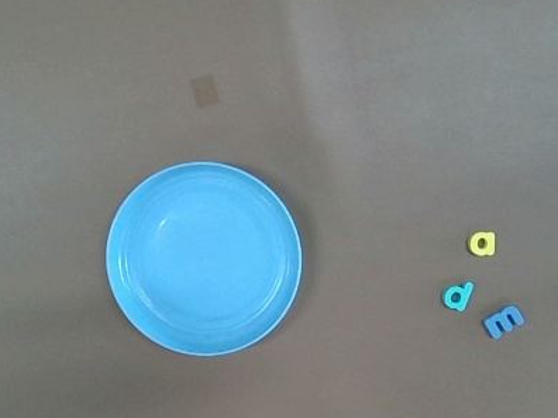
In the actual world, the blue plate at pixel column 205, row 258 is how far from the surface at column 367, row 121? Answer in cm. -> 21.8 centimetres
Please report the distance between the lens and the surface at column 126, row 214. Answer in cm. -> 54.9 centimetres
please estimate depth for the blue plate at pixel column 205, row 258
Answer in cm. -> 56.8 centimetres
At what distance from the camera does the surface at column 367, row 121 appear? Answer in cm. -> 56.5 centimetres
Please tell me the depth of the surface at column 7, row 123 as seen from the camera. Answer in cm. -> 56.7 centimetres
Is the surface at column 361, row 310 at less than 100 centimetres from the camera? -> yes
